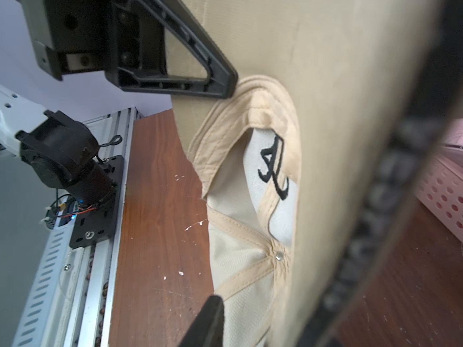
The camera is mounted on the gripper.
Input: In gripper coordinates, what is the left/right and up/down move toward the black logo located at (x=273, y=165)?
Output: right 1.5 centimetres, up 3.6 centimetres
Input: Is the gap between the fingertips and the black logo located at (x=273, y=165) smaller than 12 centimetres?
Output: yes
